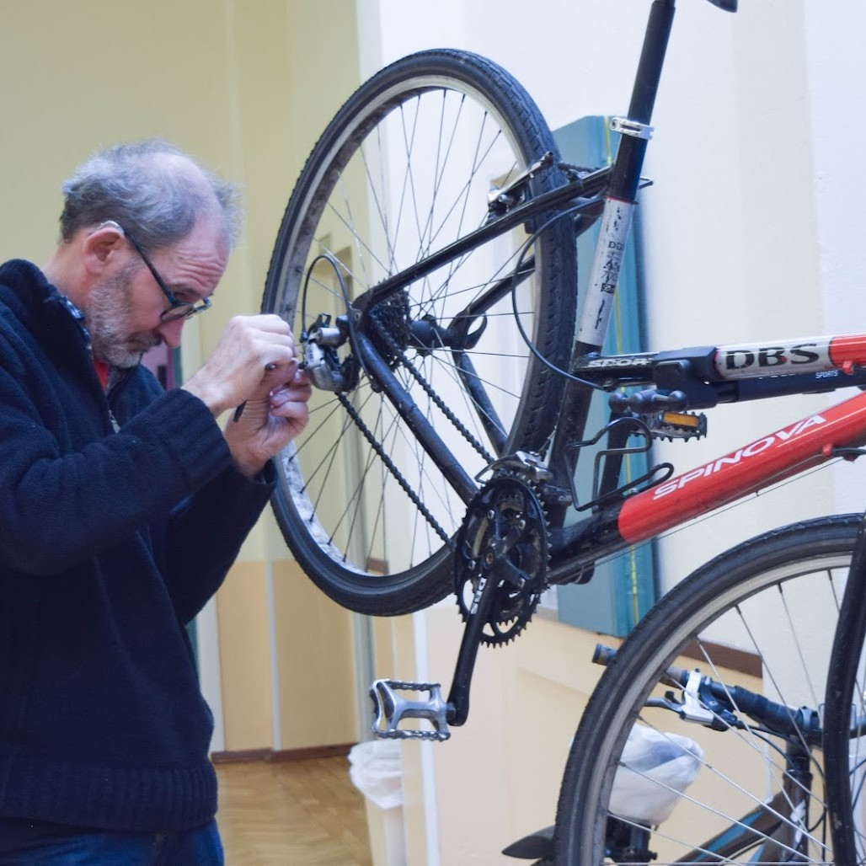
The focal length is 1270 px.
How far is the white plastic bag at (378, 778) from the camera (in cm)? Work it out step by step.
Opposite edges: (380, 739), (380, 809)
Real size: about 18.8 cm
Size in pixels = 809 - 739 = 70 px
Distance from the camera = focal length * real size / size in pixels = 1270 * 18.8 / 70 = 341.1 cm
